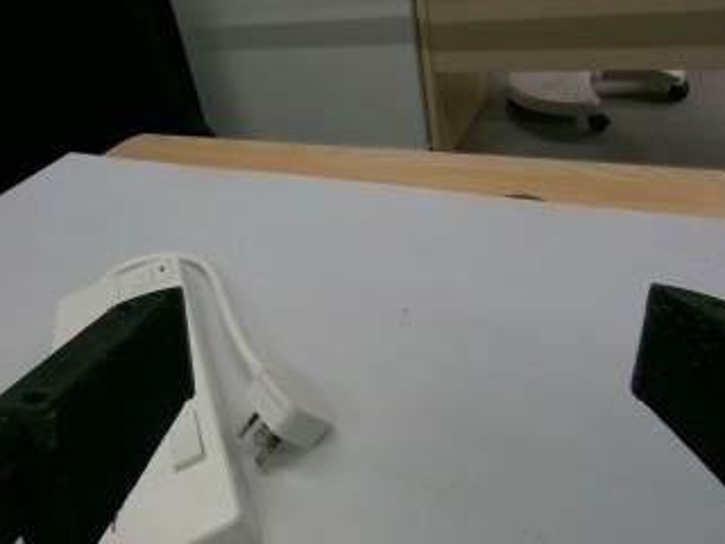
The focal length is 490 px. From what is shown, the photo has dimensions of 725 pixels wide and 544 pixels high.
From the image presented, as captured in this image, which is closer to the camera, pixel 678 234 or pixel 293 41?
pixel 678 234

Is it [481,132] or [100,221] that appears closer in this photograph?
[100,221]

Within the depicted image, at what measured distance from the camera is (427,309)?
302mm

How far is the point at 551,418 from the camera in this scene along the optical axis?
0.760 feet

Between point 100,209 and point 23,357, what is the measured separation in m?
0.195

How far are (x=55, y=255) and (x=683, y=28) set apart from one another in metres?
1.340

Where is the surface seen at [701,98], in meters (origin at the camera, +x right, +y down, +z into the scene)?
(1.145, -0.586, 1.636)

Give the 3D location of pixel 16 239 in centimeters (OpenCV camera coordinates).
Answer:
(-32.9, -3.1, 47.1)

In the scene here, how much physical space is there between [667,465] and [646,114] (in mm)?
1734

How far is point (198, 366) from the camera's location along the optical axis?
0.874 ft

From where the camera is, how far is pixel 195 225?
16.88 inches

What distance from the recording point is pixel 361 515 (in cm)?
21.4

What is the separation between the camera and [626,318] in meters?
0.268

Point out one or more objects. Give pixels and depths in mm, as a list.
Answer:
- white power strip (191, 477): 215 mm
- pale worktop (524, 329): 276 mm

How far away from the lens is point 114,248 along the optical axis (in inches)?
16.73

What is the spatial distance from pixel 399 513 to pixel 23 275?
1.249ft

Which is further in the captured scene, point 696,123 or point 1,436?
point 696,123

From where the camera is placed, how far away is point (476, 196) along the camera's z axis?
1.267 ft
